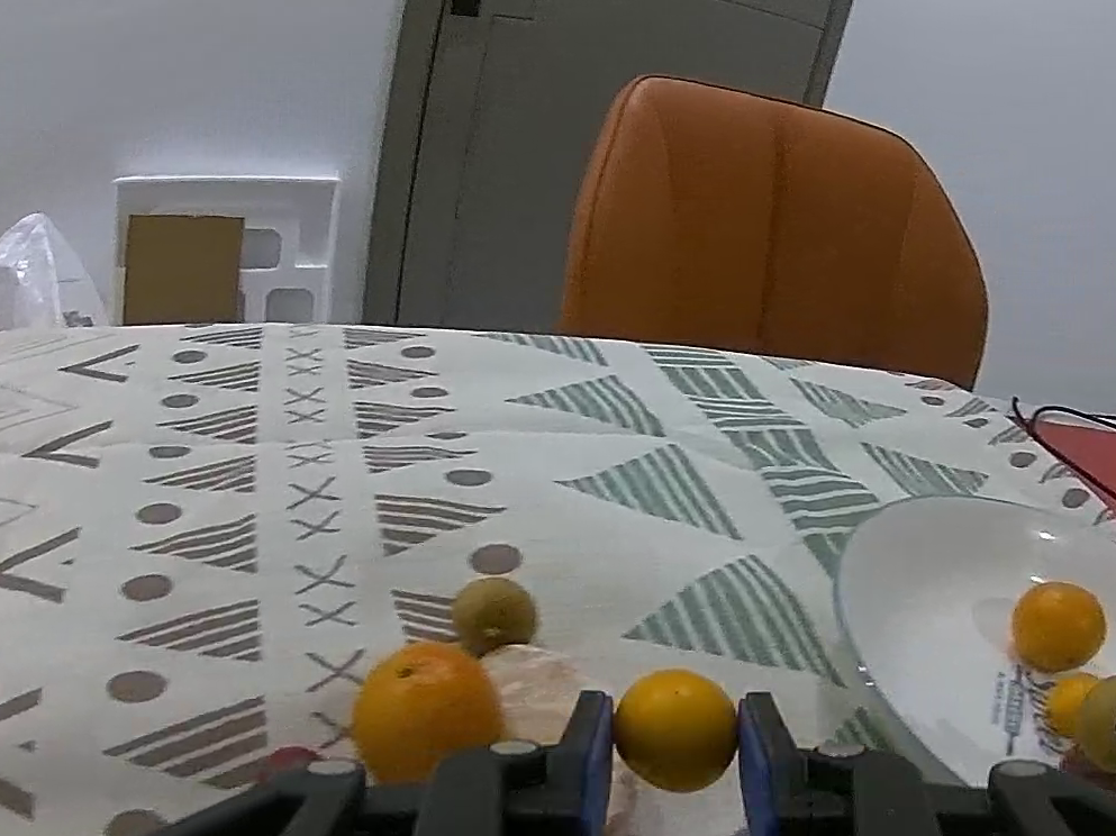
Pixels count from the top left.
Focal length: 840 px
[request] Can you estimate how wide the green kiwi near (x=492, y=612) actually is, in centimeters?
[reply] Maybe 2.8 cm.
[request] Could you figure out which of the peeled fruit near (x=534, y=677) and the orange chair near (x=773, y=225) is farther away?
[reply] That would be the orange chair.
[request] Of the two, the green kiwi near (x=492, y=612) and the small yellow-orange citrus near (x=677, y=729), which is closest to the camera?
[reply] I'd say the small yellow-orange citrus.
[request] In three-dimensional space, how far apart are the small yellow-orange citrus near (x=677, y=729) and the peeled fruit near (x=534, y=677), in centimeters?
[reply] Estimated: 11.3 cm.
